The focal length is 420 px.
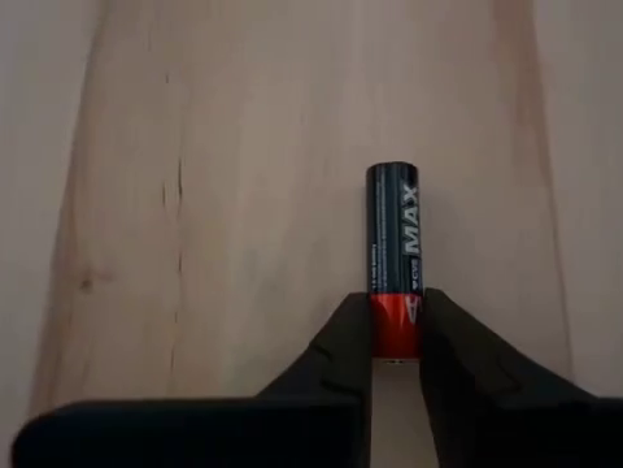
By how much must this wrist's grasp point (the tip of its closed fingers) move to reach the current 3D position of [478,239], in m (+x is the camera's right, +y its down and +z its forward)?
(0.024, -0.018, 0.002)

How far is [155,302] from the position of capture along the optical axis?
111 millimetres

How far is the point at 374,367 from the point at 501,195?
5.8cm

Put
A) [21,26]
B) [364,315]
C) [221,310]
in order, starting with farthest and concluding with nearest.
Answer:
1. [21,26]
2. [221,310]
3. [364,315]

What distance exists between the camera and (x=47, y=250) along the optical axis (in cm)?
11.5

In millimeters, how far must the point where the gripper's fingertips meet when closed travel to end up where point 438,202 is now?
32

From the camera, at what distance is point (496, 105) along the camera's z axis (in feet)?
0.388

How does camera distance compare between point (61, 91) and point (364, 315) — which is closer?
point (364, 315)

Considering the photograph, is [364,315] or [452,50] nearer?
[364,315]

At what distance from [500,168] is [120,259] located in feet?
0.346

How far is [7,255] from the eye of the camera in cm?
11.5

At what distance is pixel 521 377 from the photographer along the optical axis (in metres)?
0.059

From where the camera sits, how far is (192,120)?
0.399 feet

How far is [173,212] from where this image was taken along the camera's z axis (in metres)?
0.116

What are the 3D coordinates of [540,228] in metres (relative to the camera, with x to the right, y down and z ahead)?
(0.063, -0.002, 0.109)

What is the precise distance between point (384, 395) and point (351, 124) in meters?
0.073

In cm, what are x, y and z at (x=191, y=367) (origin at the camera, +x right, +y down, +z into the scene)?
(-2.9, 3.3, 10.6)

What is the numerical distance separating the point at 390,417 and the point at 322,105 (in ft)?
0.280

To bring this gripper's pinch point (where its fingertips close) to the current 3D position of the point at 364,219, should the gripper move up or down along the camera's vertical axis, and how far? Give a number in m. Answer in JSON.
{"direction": "up", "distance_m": 0.024}

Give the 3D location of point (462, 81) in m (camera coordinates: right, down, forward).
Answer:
(0.045, -0.045, 0.120)

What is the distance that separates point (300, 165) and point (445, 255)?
1.83 inches

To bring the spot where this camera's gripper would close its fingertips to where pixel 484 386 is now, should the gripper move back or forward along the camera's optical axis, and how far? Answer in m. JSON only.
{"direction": "back", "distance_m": 0.049}

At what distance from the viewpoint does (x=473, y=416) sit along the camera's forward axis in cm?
6.2

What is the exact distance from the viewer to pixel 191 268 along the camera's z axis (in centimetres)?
11.2

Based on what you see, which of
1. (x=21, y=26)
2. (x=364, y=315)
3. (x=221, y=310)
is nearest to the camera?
(x=364, y=315)

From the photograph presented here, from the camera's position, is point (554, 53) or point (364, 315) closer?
point (364, 315)
